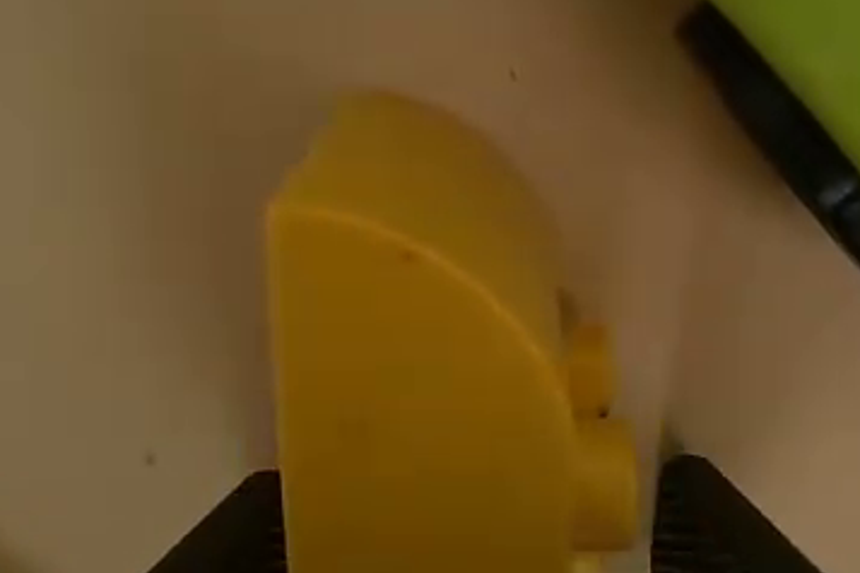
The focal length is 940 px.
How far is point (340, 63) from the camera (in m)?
0.087
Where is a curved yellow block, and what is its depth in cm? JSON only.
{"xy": [444, 482], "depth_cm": 6.2}
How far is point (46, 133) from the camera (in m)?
0.091
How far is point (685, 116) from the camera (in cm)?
8.6
